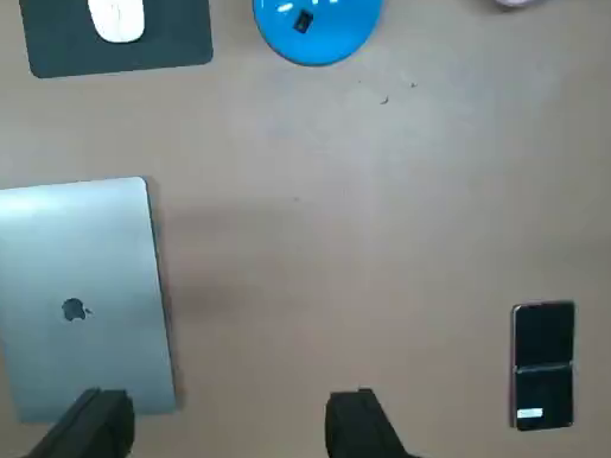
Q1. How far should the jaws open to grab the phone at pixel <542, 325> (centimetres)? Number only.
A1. 7.6

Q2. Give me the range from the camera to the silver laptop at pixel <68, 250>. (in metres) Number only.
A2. 0.549

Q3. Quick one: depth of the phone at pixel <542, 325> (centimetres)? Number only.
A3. 56.1

